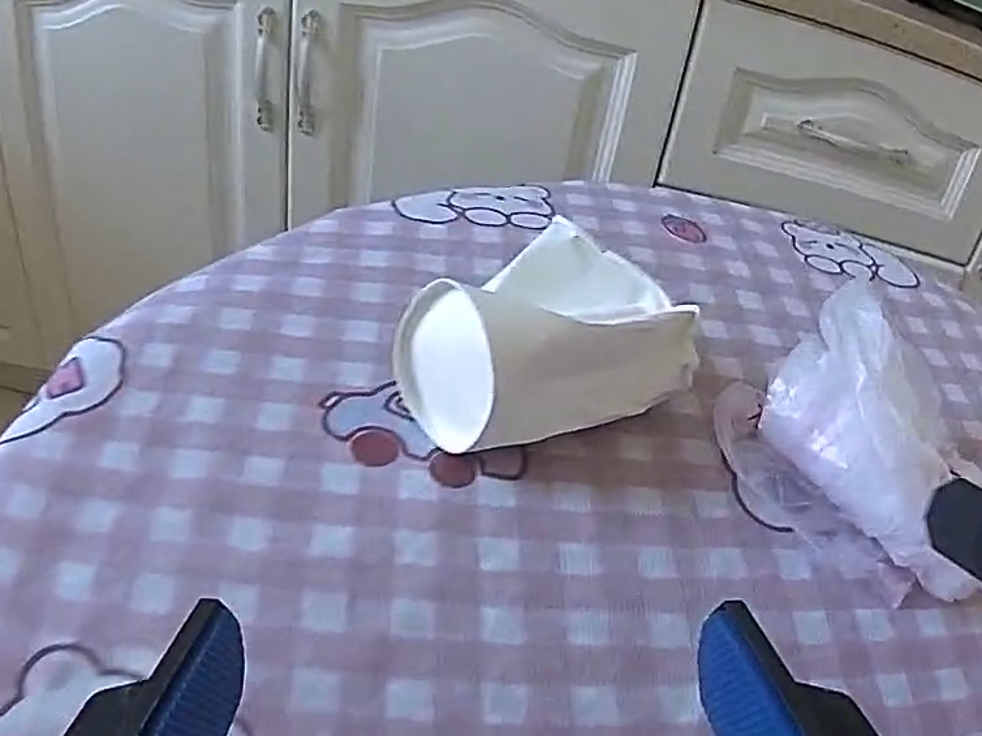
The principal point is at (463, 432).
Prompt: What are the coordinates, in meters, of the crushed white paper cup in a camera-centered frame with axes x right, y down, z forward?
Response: [0.031, -0.020, 0.235]

